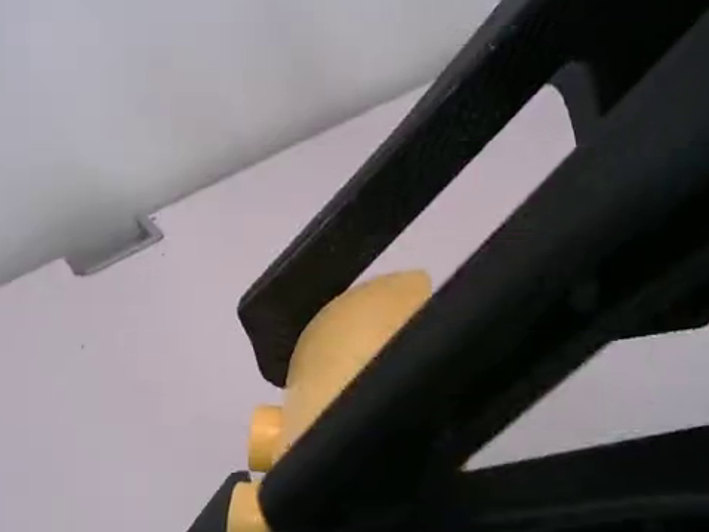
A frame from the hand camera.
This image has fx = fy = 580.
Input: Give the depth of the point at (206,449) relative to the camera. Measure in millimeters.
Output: 294
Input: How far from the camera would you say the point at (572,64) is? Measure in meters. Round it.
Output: 0.08
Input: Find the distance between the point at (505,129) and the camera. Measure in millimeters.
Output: 506
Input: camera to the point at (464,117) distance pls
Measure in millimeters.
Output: 82
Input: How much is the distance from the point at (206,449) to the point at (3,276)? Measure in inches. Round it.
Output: 9
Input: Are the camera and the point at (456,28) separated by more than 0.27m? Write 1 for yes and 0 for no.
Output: 1
